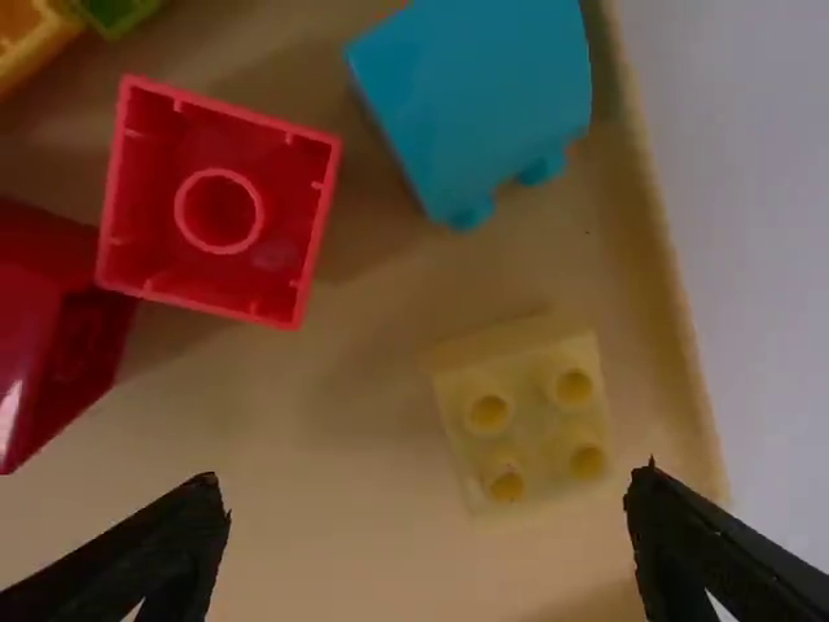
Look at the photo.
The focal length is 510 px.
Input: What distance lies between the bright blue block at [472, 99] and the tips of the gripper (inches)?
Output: 2.7
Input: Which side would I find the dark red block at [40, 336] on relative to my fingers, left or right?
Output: left
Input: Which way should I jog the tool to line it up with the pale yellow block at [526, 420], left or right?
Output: right
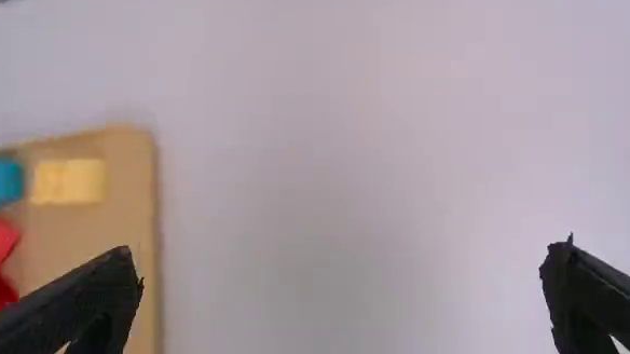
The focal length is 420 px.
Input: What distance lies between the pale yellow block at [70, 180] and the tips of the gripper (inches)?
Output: 11.9
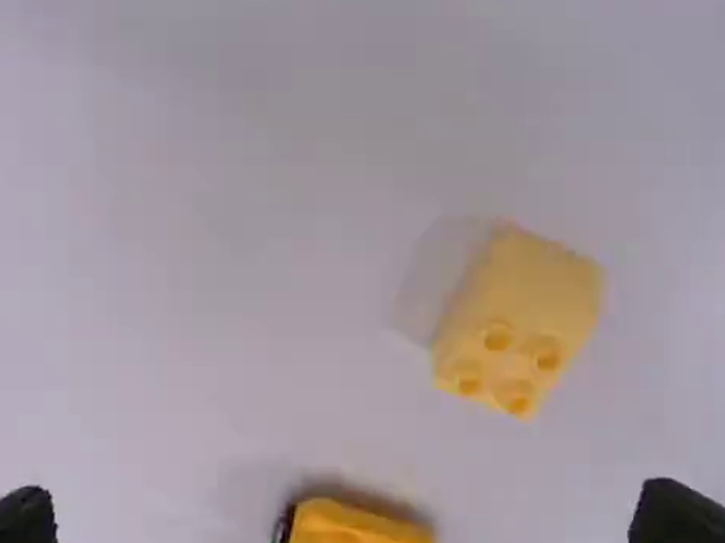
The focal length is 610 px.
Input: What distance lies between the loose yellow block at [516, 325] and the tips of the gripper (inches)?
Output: 3.6
